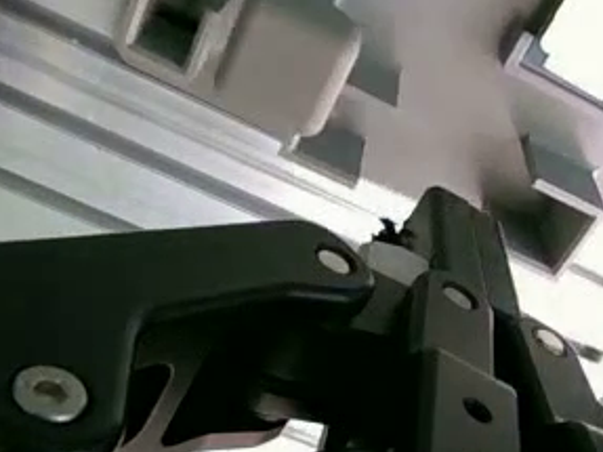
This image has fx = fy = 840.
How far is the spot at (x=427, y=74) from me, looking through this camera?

About 34.5 cm from the camera.

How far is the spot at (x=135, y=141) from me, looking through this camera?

About 38.3 cm from the camera.

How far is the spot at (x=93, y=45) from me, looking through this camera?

About 36.5 cm from the camera.

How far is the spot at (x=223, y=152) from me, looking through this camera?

About 37.9 cm from the camera.

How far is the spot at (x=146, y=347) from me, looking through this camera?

About 9.1 cm from the camera.

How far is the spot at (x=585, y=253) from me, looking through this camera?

About 38.0 cm from the camera.

